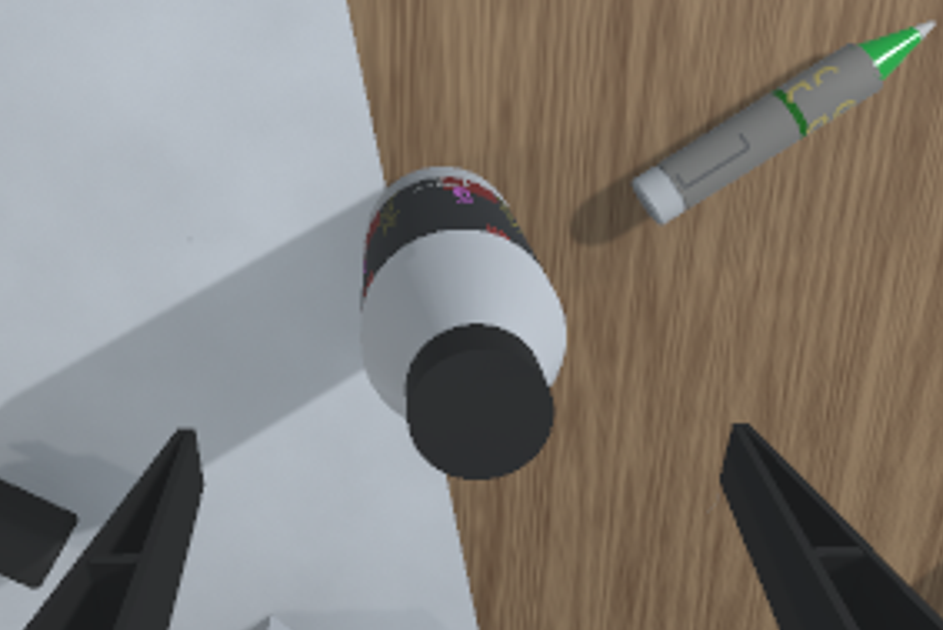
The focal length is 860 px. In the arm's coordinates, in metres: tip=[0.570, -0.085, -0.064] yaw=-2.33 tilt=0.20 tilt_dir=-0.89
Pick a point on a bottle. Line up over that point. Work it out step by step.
Bottle: pixel (461, 325)
Spot straight below the gripper: (452, 396)
Offset right in the image ≈ 0.003 m
Offset up in the image ≈ 0.010 m
Image right, in the arm's axes = (cos(yaw), sin(yaw)) = (cos(-2.33), sin(-2.33)) = (-0.688, -0.725)
Image up, in the arm's axes = (-sin(yaw), cos(yaw)) = (0.725, -0.688)
Move = offset right × image right + offset up × image up = 0.003 × (-0.688, -0.725) + 0.010 × (0.725, -0.688) = (0.005, -0.009) m
Goal = tip + move = (0.570, -0.085) + (0.005, -0.009) = (0.575, -0.094) m
Length of the move = √(0.005² + (-0.009)²) = 0.010 m
Lined up before moving (within 0.02 m)? 0.010 < 0.02, so yes
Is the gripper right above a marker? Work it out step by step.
Marker: pixel (774, 125)
Spot straight below the gripper: (452, 396)
Offset right in the image ≈ 0.108 m
Offset up in the image ≈ 0.036 m
Image right, in the arm's axes = (cos(yaw), sin(yaw)) = (cos(-2.33), sin(-2.33)) = (-0.688, -0.725)
Image up, in the arm's axes = (-sin(yaw), cos(yaw)) = (0.725, -0.688)
Move = offset right × image right + offset up × image up = 0.108 × (-0.688, -0.725) + 0.036 × (0.725, -0.688) = (-0.048, -0.103) m
Goal = tip + move = (0.570, -0.085) + (-0.048, -0.103) = (0.522, -0.188) m
Length of the move = √((-0.048)² + (-0.103)²) = 0.114 m
Lined up (within 0.02 m)? 0.114 ≥ 0.02, so no
